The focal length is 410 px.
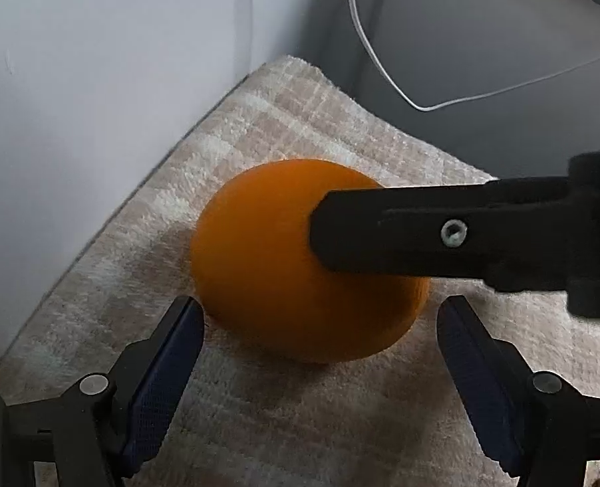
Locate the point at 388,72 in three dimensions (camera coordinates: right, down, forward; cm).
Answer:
(8.6, -16.5, 36.5)

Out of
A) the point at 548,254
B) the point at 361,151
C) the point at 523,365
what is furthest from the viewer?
the point at 361,151

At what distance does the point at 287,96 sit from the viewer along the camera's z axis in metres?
0.211

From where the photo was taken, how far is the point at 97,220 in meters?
0.138

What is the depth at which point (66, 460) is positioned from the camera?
55 mm

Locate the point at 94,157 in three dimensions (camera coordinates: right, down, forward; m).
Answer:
(-0.066, -0.026, 0.118)

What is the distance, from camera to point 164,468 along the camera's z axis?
105 mm

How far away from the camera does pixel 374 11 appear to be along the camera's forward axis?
32.9 cm

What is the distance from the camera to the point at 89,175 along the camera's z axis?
12.0 centimetres

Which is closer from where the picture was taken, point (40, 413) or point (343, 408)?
point (40, 413)

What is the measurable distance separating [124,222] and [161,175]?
0.027m

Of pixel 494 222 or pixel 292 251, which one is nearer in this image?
pixel 494 222

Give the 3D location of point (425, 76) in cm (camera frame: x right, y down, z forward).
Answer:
(11.9, -15.7, 35.2)

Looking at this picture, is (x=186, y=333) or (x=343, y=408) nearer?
(x=186, y=333)

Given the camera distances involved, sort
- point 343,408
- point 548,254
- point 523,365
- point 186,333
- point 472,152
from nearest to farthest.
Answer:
point 548,254 → point 523,365 → point 186,333 → point 343,408 → point 472,152

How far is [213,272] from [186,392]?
0.045 meters

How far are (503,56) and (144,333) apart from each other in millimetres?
353

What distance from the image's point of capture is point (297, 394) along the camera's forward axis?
13.1cm

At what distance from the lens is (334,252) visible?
9.3 centimetres

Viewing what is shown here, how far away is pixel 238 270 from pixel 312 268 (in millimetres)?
19

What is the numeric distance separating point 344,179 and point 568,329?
0.162 metres

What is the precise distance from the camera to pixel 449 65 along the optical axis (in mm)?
335

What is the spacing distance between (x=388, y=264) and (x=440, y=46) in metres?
0.321
